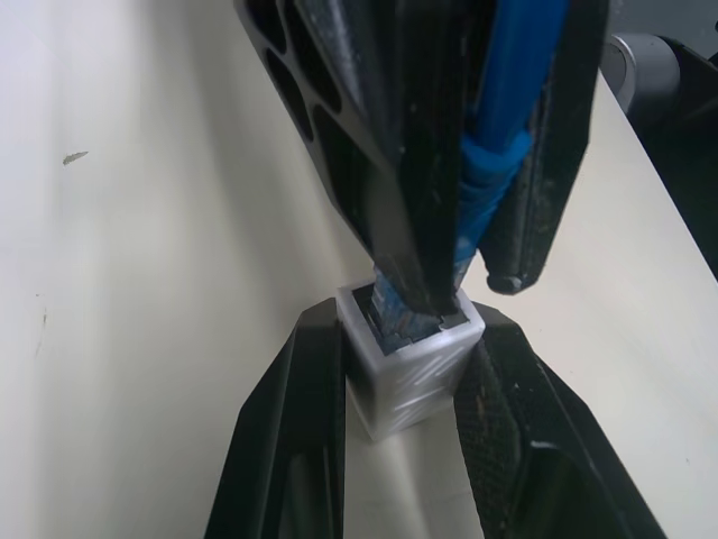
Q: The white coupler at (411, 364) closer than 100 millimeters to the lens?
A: yep
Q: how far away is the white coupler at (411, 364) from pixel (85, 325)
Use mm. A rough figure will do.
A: 81 millimeters
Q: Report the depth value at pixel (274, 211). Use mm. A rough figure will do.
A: 124 millimeters
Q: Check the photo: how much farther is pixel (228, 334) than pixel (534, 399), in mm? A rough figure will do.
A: 43 millimeters
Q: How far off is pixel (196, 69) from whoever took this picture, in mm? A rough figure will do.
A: 148 millimeters
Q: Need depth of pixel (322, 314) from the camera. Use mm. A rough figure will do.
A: 80 millimeters
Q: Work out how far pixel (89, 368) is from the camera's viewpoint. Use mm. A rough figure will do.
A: 101 millimeters
